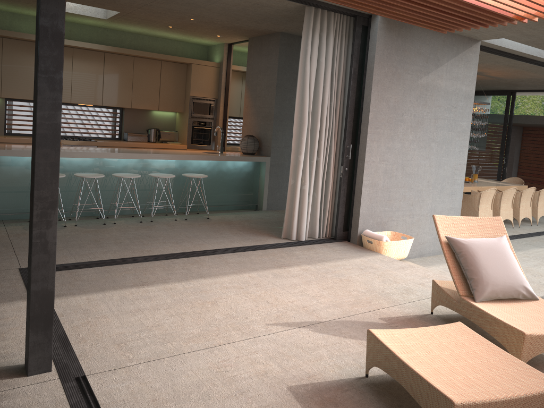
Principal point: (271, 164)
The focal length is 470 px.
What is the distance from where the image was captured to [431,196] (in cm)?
687

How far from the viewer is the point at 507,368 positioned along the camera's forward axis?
8.33ft

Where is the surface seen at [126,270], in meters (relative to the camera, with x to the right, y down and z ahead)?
(-1.38, 1.00, 4.45)

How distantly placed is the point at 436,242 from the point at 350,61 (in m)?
3.05

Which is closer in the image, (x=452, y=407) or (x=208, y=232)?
(x=452, y=407)

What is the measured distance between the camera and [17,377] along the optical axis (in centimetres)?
254

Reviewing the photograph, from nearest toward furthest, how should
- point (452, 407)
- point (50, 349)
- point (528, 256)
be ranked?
point (452, 407)
point (50, 349)
point (528, 256)

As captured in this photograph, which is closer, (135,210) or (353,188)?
(353,188)

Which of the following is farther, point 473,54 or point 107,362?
point 473,54

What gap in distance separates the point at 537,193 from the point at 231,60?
7.15 meters

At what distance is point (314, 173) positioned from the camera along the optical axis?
6.04m

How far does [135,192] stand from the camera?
677 cm

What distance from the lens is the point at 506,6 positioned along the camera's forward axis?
4610 mm

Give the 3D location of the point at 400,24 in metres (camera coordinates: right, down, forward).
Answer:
(1.67, -1.81, 6.09)

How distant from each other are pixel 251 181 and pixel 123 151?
2.18 meters

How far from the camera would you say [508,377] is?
2.44 meters

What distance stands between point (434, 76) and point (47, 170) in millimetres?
5521

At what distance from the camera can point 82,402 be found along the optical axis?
236 cm

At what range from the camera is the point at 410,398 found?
267cm

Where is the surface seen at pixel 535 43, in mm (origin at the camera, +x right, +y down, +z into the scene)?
(3926, -1801, 7002)

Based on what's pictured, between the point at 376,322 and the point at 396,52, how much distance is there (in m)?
3.70

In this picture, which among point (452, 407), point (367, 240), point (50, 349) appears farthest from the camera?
point (367, 240)

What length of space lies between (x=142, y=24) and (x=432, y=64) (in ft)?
15.5
